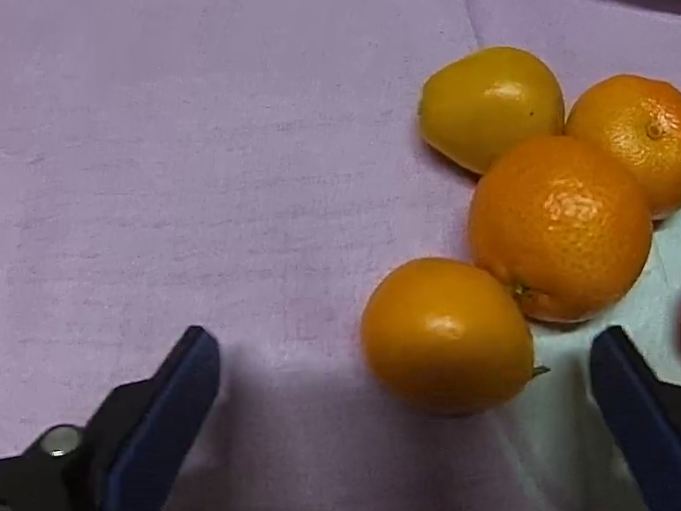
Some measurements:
The distance between the lens and the small orange is 0.105 metres.
To grasp the small orange, the gripper must open about 0.037 metres.
The distance between the lens and the purple tablecloth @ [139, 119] is 0.172 metres.
